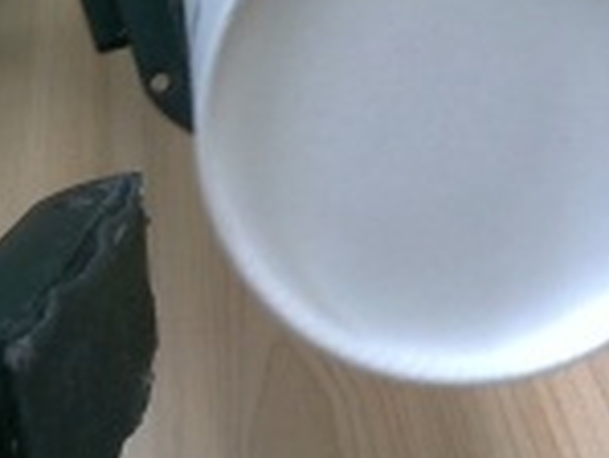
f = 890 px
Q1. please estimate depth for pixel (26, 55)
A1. 36.1 cm.

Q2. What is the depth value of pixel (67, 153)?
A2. 31.8 cm.

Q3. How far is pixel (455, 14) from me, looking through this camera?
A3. 8.3 cm.

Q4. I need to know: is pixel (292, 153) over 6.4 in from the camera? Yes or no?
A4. No.

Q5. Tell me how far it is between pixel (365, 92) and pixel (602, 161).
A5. 2.6 cm.

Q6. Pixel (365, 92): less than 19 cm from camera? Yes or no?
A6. Yes.

